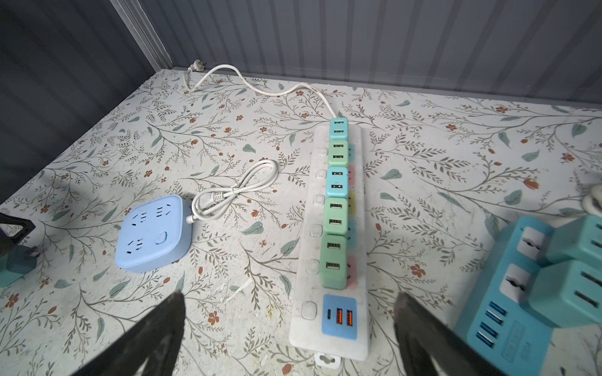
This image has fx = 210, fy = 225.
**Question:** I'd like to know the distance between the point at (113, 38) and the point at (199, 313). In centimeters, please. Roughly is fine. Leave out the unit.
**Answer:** 72

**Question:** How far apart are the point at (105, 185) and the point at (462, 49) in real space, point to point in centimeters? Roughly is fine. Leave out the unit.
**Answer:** 72

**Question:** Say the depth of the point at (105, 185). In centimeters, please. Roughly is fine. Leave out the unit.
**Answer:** 42

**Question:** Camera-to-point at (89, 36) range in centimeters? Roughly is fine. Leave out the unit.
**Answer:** 54

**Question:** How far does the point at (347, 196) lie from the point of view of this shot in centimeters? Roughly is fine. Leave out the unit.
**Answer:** 24

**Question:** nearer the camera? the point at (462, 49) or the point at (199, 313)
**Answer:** point at (199, 313)

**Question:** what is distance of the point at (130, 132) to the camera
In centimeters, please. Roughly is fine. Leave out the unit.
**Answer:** 51

